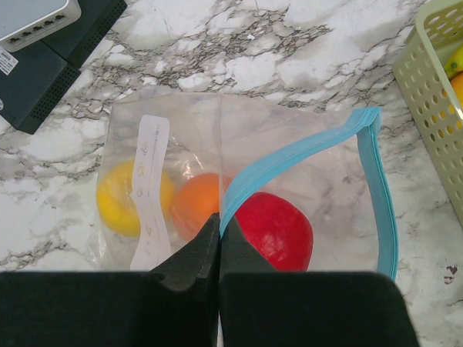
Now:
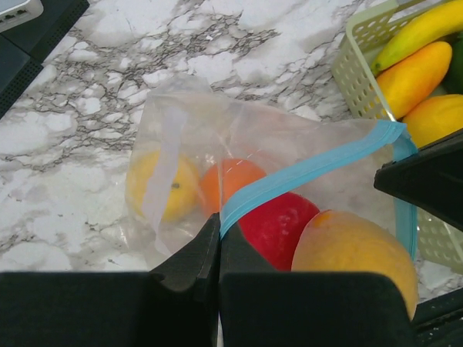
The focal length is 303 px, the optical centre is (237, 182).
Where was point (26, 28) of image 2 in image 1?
[65, 33]
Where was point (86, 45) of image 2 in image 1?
[122, 49]
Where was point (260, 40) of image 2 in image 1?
[309, 38]
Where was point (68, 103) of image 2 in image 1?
[103, 109]
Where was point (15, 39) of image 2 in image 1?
[54, 45]
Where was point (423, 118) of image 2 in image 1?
out of view
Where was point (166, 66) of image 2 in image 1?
[203, 69]
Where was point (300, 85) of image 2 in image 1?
[354, 90]
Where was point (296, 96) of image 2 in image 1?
[349, 103]
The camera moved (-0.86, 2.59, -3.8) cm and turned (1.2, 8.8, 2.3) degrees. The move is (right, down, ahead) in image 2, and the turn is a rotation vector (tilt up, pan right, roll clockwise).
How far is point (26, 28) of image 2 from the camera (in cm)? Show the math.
Match in image 1: (65, 33)
Lens distortion: small
With the camera's turn undone = (65, 33) rotated by (-1.2, -8.8, -2.3) degrees = (-7, 34)
Shift in x = -7 - 26 = -33 px
Pixels from centre = -7 - 237 = -244 px
Depth = (focal length × move right - pixels from centre × move ahead) / shift = (303 × (-0.86) - (-244) × (-3.8)) / (-33) = (-260.58 - 927.2) / (-33) = -1187.78 / (-33) = 36.0 cm
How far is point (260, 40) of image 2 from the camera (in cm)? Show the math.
Match in image 1: (309, 38)
Lens distortion: small
With the camera's turn undone = (309, 38) rotated by (-1.2, -8.8, -2.3) degrees = (255, 47)
Shift in y = 47 - 40 = 7 px, too small to triangulate
Depth by eye ≈ 38.9 cm
